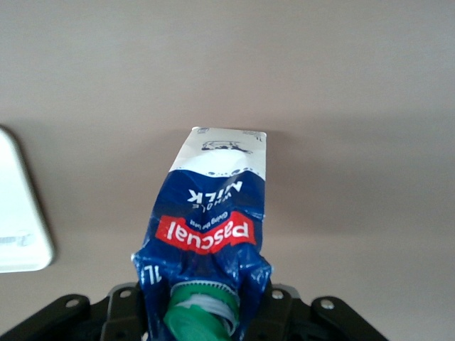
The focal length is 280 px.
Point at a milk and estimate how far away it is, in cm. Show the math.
Pixel: (213, 212)
Edges: (146, 234), (261, 234)
Apparent span = 261 − 146 = 115 px
Physical span ≈ 5.3 cm
Distance = focal length × physical span / apparent span = 280 × 5.3 / 115 = 12.9 cm
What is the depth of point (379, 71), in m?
0.304
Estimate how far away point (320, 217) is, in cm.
36.3
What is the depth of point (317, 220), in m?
0.365
